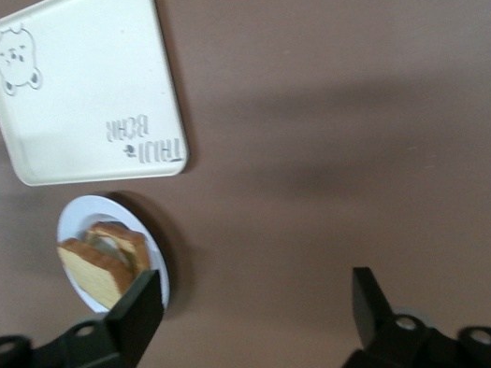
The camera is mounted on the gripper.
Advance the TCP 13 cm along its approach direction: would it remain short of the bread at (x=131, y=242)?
Yes.
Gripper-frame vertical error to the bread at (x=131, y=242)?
Down 10.8 cm.
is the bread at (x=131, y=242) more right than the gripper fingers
No.
